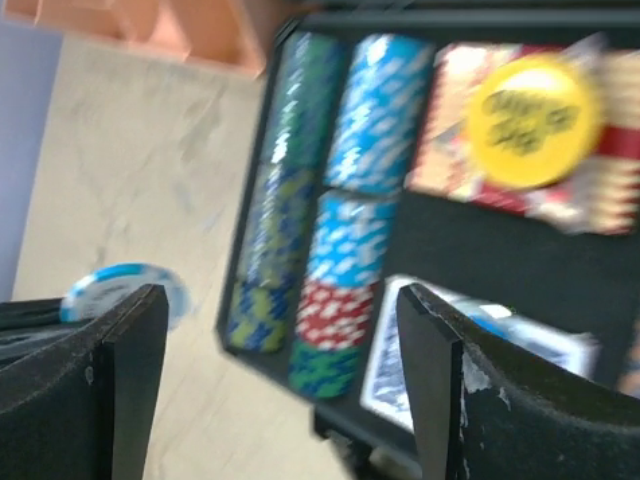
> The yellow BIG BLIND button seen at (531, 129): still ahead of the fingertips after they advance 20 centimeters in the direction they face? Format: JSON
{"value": false}
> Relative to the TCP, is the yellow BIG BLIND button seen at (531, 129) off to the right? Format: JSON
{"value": true}
